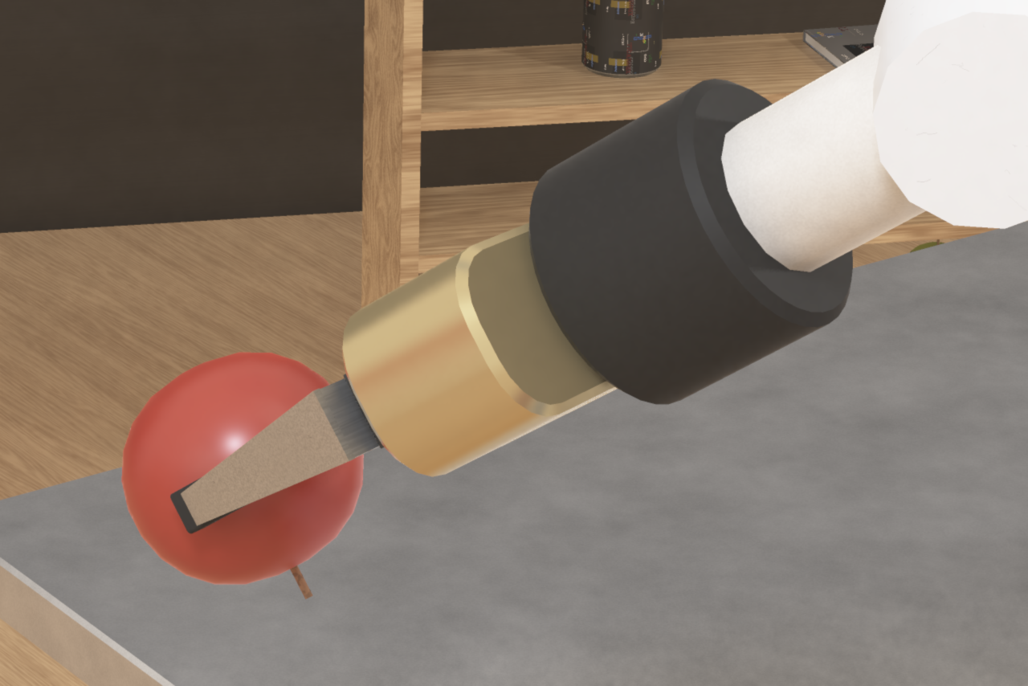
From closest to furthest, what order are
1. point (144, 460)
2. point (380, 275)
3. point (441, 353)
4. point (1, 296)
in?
point (441, 353) < point (144, 460) < point (380, 275) < point (1, 296)

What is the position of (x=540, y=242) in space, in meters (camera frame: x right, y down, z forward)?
(0.007, -0.027, 0.961)

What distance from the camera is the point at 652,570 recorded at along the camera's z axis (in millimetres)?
1537

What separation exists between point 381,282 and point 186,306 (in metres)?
0.595

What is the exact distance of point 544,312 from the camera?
960mm

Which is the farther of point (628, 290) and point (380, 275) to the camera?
point (380, 275)

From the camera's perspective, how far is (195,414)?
1.040 metres

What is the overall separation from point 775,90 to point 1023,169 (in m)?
2.390

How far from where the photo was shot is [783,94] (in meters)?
3.269

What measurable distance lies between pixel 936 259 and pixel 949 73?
1.004 m

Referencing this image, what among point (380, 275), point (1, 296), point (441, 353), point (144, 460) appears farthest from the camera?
point (1, 296)

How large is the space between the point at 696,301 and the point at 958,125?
8.9cm

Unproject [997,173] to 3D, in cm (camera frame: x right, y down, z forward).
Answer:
(12.1, -4.2, 89.7)

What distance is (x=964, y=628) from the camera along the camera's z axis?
1.495 meters

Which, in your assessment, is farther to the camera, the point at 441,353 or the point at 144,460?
the point at 144,460

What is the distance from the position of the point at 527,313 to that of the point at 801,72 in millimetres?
2399

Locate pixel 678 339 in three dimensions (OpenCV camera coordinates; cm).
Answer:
(4.4, -0.1, 95.0)

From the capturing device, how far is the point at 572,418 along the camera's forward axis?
1684mm

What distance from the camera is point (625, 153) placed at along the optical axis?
3.124 feet

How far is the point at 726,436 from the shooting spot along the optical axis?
166.9 cm

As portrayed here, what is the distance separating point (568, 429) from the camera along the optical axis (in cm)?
167.2

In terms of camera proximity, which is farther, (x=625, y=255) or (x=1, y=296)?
(x=1, y=296)

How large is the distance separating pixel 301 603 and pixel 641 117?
1.886 feet
